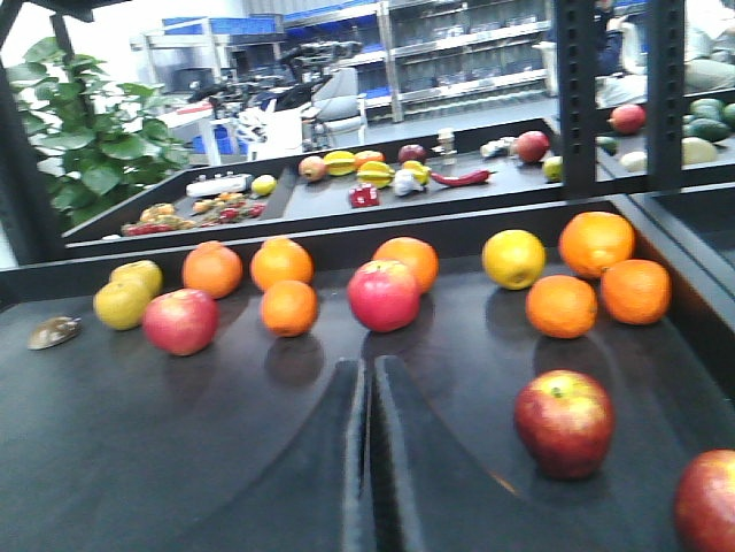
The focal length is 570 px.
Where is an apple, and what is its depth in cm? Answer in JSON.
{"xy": [565, 413], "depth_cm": 42.9}
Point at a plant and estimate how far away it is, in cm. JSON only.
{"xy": [100, 143], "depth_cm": 240.5}
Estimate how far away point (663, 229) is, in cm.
75.1
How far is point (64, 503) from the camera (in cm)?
53.5
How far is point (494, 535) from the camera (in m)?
0.061
